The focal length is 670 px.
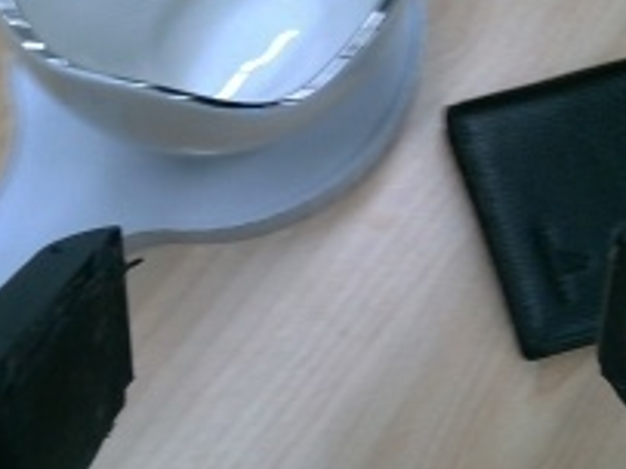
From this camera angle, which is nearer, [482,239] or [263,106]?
[263,106]

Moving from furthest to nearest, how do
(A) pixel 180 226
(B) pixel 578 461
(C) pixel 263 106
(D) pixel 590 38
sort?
(D) pixel 590 38, (A) pixel 180 226, (B) pixel 578 461, (C) pixel 263 106

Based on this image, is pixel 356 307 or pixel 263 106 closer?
pixel 263 106

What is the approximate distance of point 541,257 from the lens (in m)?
0.225

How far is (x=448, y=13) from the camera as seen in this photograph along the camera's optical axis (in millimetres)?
273

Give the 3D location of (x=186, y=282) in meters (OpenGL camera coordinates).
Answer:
(-0.047, -0.018, -0.249)

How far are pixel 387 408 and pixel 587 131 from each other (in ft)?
0.394

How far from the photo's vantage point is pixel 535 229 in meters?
0.229

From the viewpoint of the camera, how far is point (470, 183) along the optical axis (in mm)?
241

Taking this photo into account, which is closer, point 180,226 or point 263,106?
point 263,106

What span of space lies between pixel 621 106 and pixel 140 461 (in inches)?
8.29

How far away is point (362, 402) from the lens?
0.230 m

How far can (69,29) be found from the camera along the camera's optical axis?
0.221 m

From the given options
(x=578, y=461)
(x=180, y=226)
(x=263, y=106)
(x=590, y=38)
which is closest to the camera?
(x=263, y=106)

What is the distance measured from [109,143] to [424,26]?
0.425 ft

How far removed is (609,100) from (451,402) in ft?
0.397

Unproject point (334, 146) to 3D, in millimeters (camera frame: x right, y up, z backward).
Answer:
(8, 32, -245)

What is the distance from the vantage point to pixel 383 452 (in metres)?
0.225

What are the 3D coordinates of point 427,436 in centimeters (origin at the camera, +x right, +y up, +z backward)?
(3.8, -6.8, -22.6)

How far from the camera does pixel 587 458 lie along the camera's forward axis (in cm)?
21.9

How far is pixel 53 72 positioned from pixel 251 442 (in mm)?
135

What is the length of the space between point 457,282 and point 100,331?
0.562 feet

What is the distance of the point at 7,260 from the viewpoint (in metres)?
0.244
